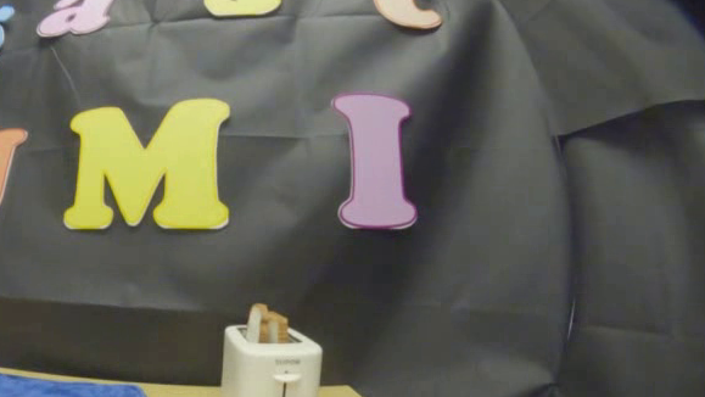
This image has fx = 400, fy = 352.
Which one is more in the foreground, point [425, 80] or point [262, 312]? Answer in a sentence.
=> Point [262, 312] is nearer the lens.
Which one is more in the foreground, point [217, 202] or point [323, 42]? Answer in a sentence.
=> Point [217, 202] is nearer the lens.
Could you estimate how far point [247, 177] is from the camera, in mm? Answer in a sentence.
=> That's 736 mm.
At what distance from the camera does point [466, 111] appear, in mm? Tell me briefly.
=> Close to 792 mm.
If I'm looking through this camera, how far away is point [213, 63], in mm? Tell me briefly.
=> Roughly 811 mm.
